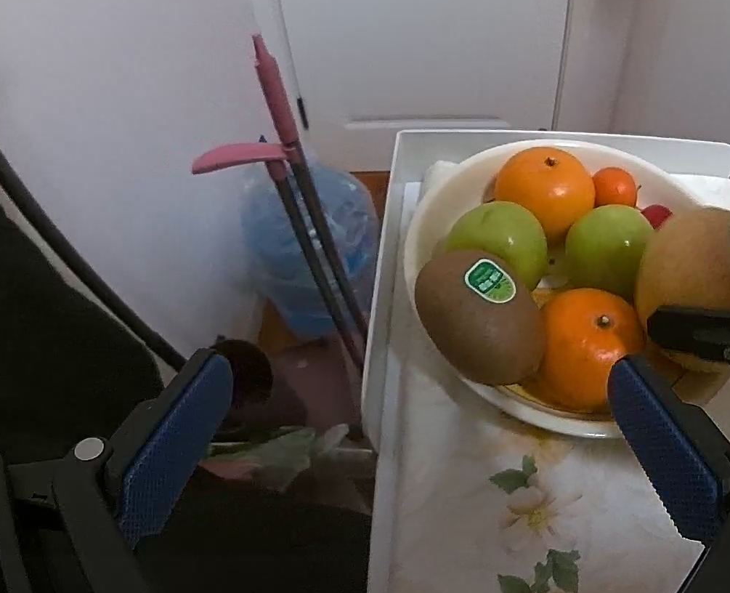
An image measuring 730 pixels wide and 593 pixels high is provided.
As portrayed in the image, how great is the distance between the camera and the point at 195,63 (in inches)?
29.92

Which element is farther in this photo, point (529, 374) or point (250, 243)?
point (250, 243)

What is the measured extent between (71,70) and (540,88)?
112.9cm

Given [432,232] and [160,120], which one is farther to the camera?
[160,120]

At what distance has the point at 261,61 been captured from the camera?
0.334 metres

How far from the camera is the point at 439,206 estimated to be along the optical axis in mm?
250

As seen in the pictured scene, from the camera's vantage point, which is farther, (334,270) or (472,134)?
(334,270)

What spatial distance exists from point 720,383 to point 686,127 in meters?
0.838

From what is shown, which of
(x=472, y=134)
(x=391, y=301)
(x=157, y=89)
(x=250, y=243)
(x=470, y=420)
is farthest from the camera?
(x=250, y=243)

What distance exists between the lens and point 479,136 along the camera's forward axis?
278 millimetres

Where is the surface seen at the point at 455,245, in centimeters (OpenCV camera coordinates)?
(4.4, -2.5, 21.2)

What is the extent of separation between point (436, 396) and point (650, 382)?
131mm

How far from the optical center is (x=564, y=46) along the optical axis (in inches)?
37.46

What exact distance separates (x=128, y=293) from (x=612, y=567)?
2.321 feet

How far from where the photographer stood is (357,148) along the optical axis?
4.415 ft

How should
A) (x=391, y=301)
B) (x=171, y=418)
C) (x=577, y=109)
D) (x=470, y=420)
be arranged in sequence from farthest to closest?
(x=577, y=109) → (x=391, y=301) → (x=470, y=420) → (x=171, y=418)

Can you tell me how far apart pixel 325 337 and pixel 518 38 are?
0.906 meters

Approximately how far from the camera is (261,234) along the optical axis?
837 mm

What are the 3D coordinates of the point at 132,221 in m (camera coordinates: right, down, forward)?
(-0.381, -0.107, 0.650)

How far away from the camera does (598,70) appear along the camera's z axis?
986 mm

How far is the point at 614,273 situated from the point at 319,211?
0.370 m

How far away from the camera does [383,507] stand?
0.189m

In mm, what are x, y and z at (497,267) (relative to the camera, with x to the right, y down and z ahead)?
(54, -11, 177)
